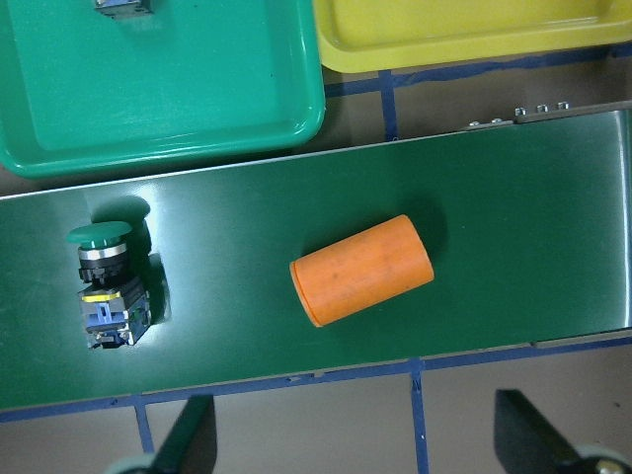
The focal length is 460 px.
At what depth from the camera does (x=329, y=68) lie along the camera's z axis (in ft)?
1.139

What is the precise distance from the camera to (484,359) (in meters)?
0.383

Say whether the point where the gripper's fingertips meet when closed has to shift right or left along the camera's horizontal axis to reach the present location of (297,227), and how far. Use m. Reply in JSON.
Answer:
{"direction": "left", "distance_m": 0.025}

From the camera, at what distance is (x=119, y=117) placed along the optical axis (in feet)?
1.160

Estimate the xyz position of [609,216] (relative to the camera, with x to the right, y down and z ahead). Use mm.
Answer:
(186, -13, 291)

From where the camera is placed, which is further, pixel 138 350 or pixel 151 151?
pixel 151 151

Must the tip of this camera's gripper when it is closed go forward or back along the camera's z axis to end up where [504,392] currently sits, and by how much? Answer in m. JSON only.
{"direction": "back", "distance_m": 0.020}

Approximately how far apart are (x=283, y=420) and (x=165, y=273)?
0.581ft

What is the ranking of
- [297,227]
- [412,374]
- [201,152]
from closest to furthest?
1. [297,227]
2. [201,152]
3. [412,374]

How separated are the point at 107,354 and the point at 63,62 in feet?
0.724

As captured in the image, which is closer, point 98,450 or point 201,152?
point 201,152

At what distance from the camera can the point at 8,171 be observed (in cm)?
36.5

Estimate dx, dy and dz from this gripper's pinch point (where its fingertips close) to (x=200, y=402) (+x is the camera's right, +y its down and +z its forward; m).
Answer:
(-0.047, -0.008, -0.023)

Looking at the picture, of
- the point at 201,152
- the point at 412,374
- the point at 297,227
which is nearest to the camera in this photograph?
the point at 297,227

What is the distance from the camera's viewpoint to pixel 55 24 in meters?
0.342

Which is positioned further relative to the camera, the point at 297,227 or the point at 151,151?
the point at 151,151

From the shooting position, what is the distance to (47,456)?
0.408 m

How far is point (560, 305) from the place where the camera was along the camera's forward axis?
0.301m

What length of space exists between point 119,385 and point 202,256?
110mm

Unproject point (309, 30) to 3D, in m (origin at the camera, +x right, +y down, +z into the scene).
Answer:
(-0.006, -0.147, 0.326)

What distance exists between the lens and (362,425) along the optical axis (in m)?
0.396

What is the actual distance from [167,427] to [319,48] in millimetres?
334

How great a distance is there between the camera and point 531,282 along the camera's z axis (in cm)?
29.9

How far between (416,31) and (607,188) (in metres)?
0.172

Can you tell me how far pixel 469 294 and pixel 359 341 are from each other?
7.9 centimetres

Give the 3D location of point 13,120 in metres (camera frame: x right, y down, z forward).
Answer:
(-0.228, -0.087, 0.341)

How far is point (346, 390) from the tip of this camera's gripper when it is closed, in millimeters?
242
